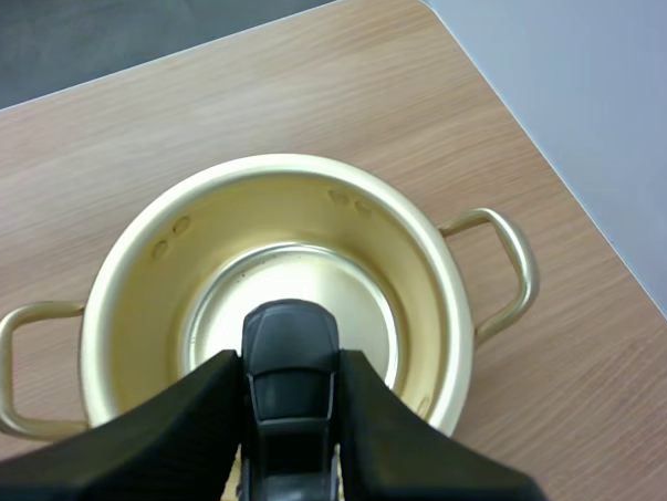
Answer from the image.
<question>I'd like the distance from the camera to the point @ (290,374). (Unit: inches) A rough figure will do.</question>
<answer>That's 4 inches.</answer>
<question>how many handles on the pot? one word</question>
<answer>Two</answer>
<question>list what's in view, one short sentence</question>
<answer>A gold-colored metal pot, a wood-grain tabletop, and the dark gripper at the bottom edge.</answer>
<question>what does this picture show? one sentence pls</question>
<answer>A dark gripper reaches over an open gold-toned pot with side handles sitting on a wood-grain surface.</answer>
